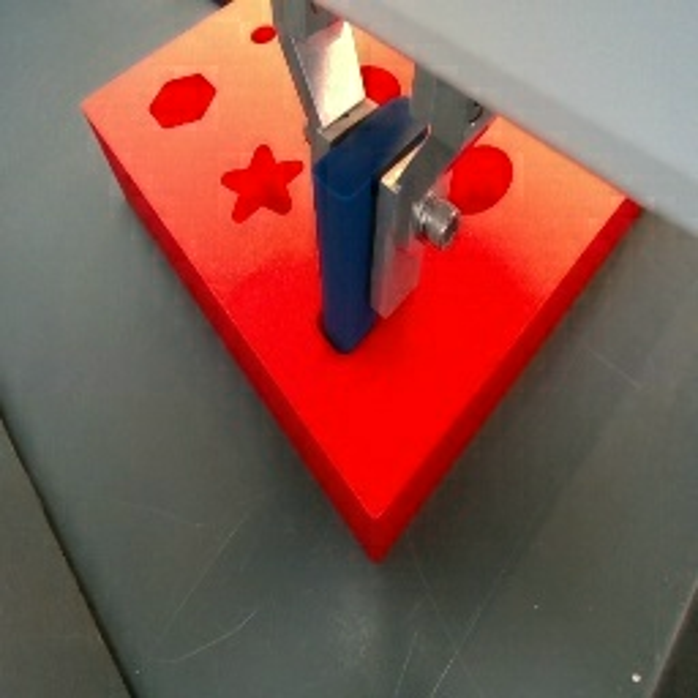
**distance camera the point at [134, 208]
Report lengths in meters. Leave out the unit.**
0.254

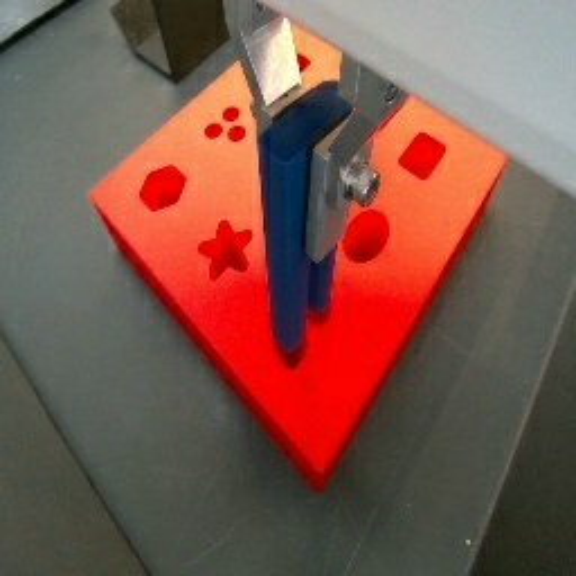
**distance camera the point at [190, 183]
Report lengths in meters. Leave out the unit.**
0.264

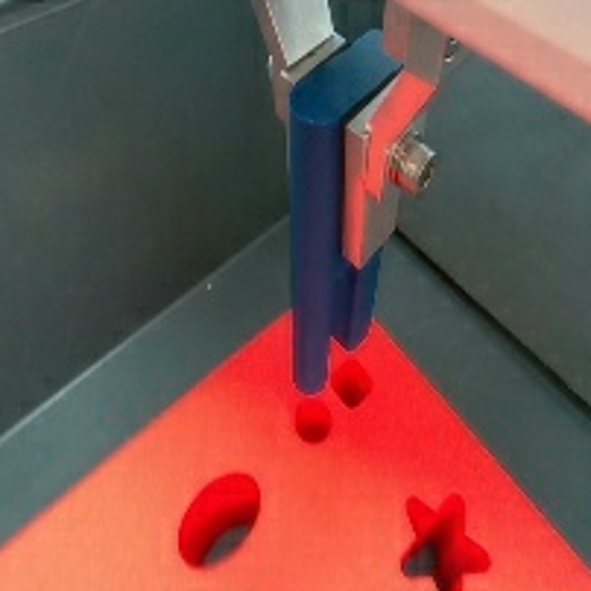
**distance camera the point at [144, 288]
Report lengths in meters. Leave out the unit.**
0.295

